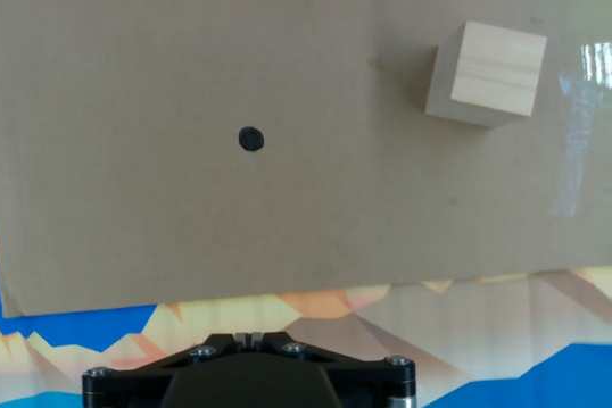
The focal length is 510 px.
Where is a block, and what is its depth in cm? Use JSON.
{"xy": [489, 60], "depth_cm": 37.9}
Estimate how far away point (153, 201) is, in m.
0.45
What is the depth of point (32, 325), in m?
0.45
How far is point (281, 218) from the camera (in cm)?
44.5
